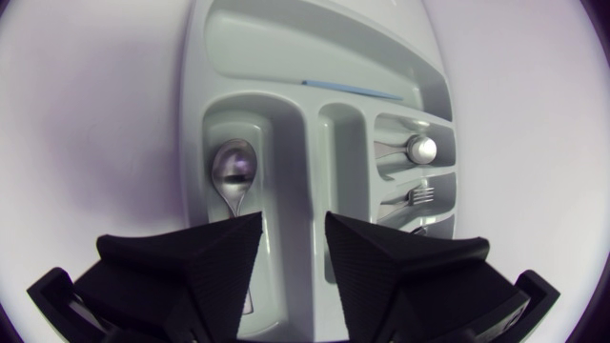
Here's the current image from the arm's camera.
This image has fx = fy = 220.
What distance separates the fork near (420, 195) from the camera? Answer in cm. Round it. 28 cm.
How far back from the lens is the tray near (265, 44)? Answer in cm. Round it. 15 cm.
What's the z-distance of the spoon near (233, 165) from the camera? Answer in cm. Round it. 13 cm.
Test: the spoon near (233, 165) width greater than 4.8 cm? No.
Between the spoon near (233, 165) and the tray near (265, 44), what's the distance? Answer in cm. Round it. 10 cm.
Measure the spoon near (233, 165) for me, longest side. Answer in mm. 37 mm.
